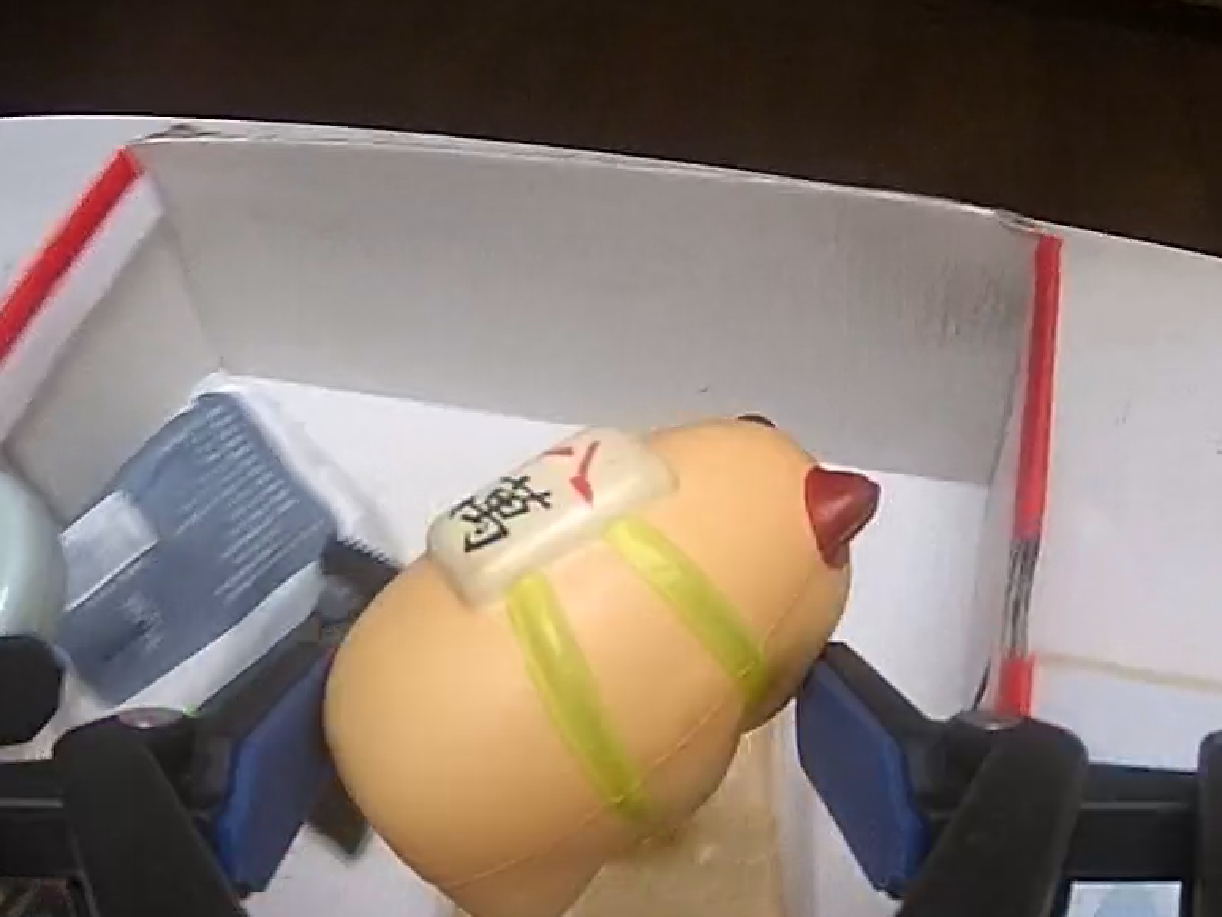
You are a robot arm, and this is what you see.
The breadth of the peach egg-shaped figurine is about 1.6 inches.
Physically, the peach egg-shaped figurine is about 2.6 inches in length.
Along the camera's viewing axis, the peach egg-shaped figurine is 4.7 inches out.
